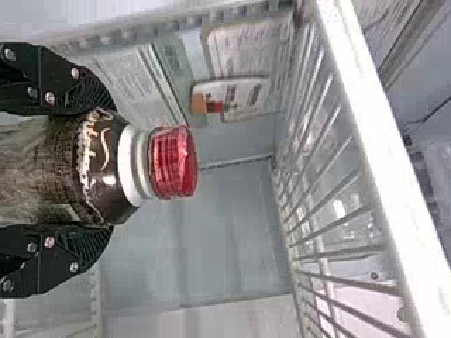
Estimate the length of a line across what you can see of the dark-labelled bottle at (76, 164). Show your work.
Actual size ≈ 4.8 cm
Opposite edges: (76, 116), (76, 221)
Size in pixels = 221 - 116 = 105 px
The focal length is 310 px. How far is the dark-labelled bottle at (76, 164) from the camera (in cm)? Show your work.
Depth = focal length * actual size / size in pixels = 310 * 4.8 / 105 = 14.2 cm
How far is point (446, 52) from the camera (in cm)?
25.9
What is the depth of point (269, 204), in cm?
45.3
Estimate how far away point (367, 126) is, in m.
0.112
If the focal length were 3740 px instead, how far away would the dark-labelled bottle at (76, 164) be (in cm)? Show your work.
Depth = focal length * actual size / size in pixels = 3740 * 4.8 / 105 = 171.0 cm
